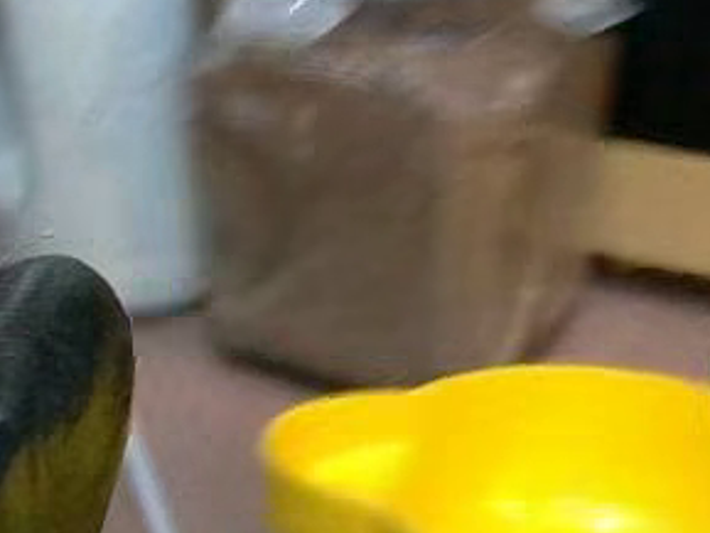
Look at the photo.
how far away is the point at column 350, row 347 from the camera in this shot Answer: roughly 0.309 m
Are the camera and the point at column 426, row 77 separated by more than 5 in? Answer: yes
